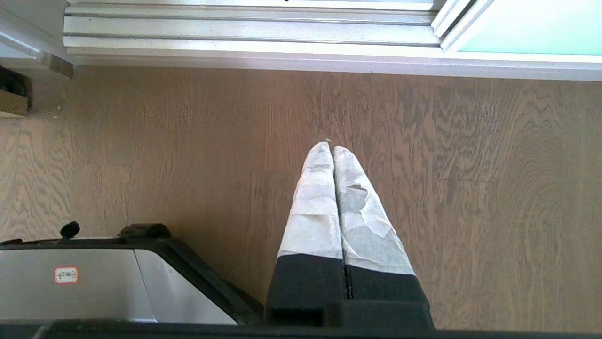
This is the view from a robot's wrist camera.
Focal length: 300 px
- pixel (464, 312) camera depth (cm): 66
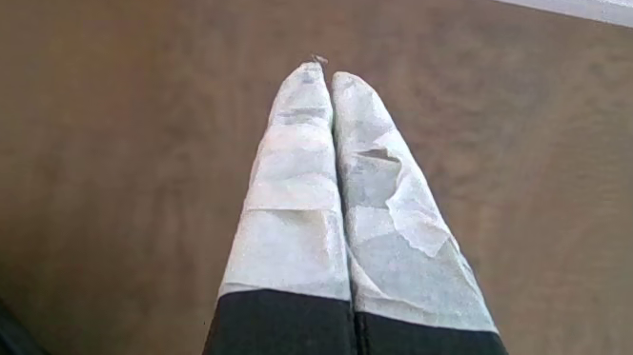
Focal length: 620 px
- pixel (478, 238) camera depth (cm): 70
